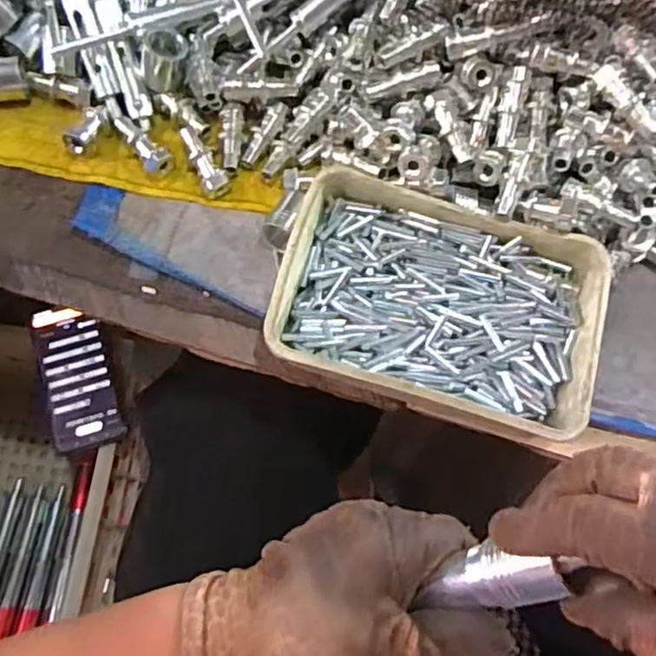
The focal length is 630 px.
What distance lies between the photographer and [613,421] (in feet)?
1.380

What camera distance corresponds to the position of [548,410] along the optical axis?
0.405 metres

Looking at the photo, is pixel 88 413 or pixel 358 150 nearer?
pixel 358 150

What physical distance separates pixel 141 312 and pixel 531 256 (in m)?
0.265

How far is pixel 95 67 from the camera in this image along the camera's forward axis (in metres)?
0.438

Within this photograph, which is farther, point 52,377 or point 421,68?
point 52,377

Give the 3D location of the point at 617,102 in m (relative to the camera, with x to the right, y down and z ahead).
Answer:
(0.184, -0.143, 0.402)

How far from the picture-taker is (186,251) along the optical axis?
43.0cm

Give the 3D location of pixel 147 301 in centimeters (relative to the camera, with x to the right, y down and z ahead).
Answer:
(-12.0, -1.8, 42.1)

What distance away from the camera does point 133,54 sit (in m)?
0.440

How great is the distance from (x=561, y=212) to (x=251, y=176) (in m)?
0.213

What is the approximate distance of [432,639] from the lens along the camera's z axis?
10.96 inches

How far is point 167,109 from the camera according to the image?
1.499 ft

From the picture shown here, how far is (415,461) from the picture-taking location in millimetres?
993

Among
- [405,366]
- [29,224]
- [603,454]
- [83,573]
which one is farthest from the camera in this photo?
[83,573]

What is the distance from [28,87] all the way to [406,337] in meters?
0.327

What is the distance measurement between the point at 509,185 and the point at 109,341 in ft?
1.493

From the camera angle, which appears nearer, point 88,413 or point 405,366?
point 405,366

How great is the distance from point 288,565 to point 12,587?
770 millimetres

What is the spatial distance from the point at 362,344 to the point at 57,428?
0.407 m

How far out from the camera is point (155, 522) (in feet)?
1.753

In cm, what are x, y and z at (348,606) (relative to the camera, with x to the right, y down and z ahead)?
(0.9, 12.0, 27.4)

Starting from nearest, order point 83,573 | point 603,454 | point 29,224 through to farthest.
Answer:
point 603,454 → point 29,224 → point 83,573
